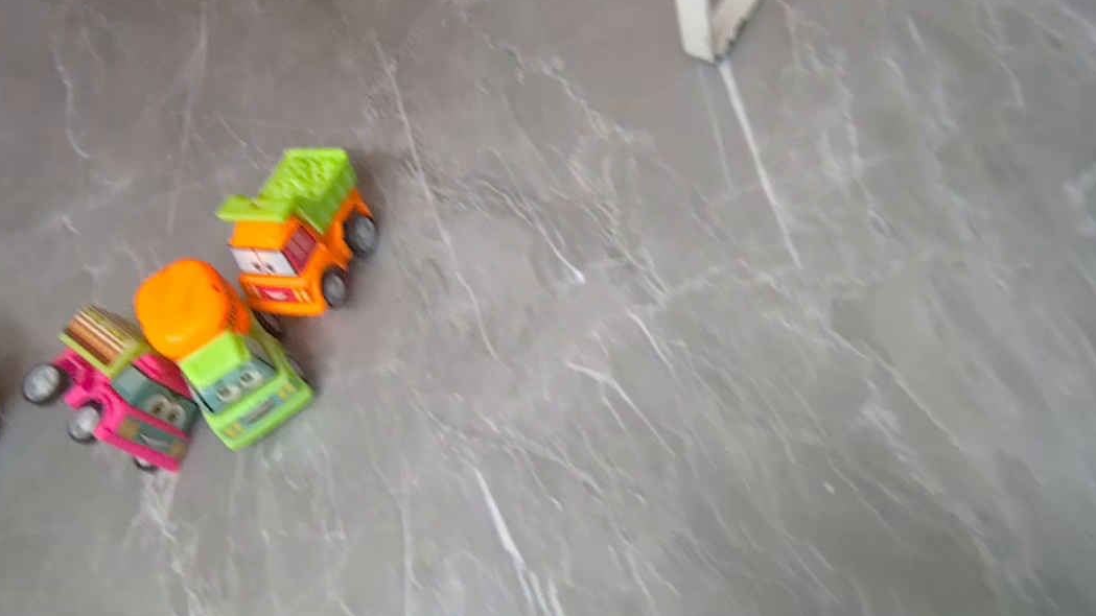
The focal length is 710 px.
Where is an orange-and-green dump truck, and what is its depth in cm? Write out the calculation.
Pixel: (302, 235)
Edge pixels: (236, 259), (367, 206)
Apparent size = √((367 − 236)² + (259 − 206)²) = 141 px
True size ≈ 4.4 cm
Depth = focal length × true size ÷ apparent size = 710 × 4.4 ÷ 141 = 22.2 cm
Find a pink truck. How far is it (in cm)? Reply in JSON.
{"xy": [127, 396], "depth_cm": 21.7}
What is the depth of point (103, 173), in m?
0.291
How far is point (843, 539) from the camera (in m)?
0.188
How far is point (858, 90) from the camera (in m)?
0.236
